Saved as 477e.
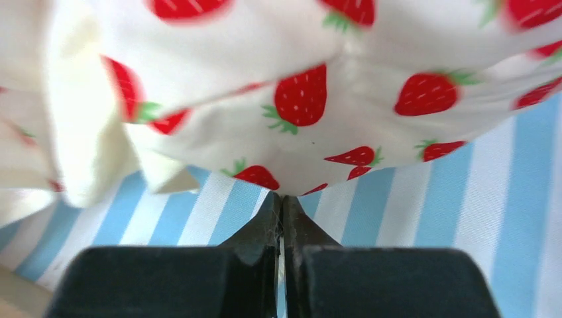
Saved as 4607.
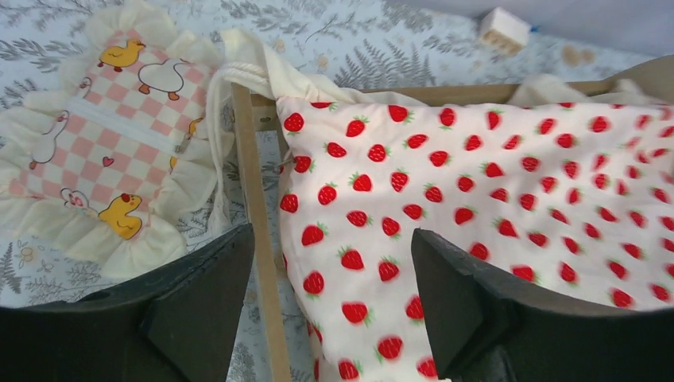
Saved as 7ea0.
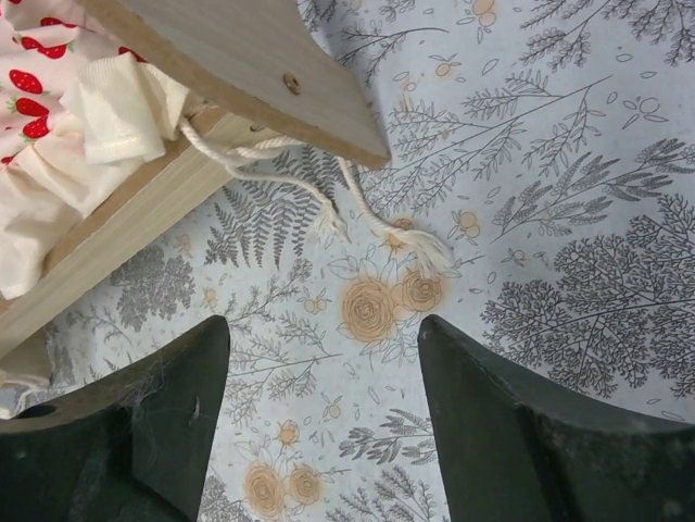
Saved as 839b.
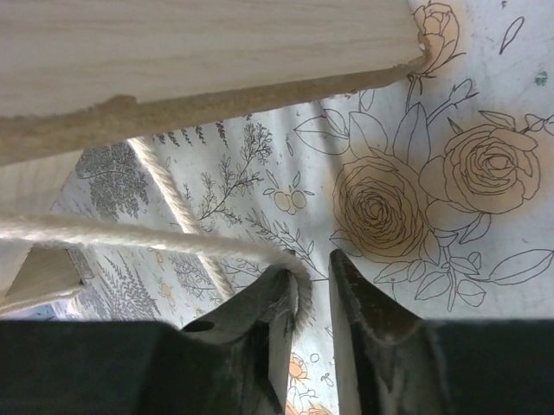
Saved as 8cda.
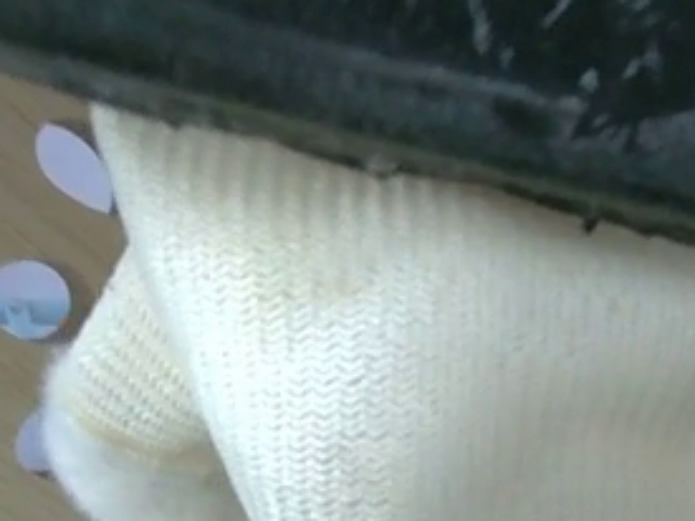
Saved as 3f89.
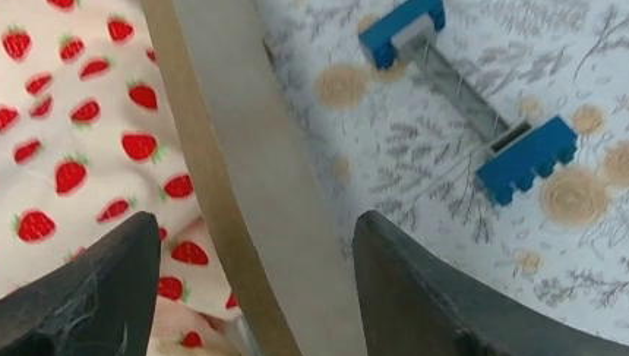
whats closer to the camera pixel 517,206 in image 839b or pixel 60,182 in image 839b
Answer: pixel 517,206 in image 839b
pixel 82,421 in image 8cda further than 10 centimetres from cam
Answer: No
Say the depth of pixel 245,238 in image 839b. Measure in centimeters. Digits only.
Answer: 19.7
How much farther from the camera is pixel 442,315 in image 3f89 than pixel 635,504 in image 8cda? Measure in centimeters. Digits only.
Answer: 2.3
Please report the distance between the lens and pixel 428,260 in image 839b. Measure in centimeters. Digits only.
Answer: 12.3
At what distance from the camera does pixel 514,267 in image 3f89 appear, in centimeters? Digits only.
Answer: 42.1
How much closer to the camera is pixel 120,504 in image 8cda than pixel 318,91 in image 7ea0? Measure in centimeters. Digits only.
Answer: 18.4
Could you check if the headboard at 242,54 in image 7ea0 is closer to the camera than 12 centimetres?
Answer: No
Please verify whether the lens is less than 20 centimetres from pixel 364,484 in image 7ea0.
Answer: No
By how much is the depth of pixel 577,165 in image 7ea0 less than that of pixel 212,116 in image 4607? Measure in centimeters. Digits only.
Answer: 4.3
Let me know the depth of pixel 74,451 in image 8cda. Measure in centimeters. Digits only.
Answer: 8.0
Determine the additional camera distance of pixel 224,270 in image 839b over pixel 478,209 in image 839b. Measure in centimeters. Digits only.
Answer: 11.8
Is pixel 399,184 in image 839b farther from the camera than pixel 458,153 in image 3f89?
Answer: No
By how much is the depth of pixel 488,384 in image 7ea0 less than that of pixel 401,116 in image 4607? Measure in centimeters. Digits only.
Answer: 18.7
